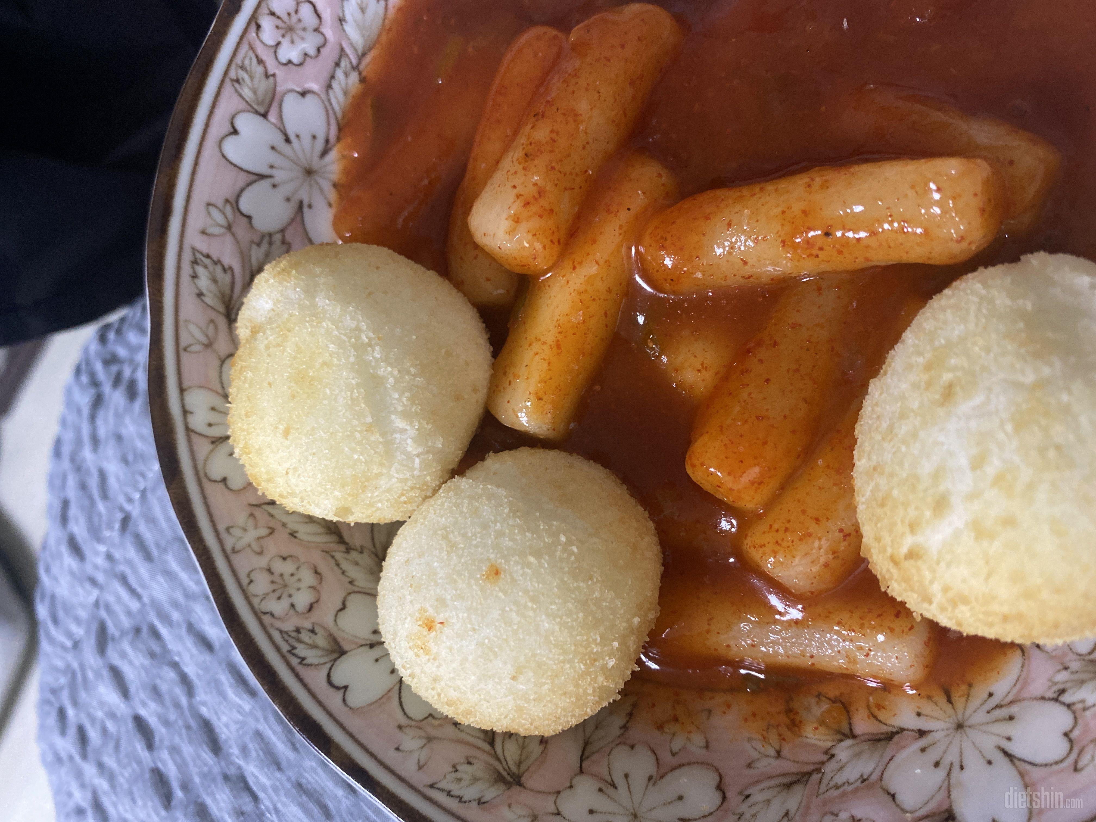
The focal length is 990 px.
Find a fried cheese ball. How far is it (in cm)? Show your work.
Pixel: (522, 593)
Edge pixels: (427, 700), (618, 481)
Size in the image = √((618 − 427)² + (700 − 481)²) = 291 px
True size ≈ 4.1 cm
Depth = focal length × true size / size in the image = 990 × 4.1 / 291 = 13.9 cm
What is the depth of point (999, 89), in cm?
13.6
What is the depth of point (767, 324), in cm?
14.4
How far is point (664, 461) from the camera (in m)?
0.15
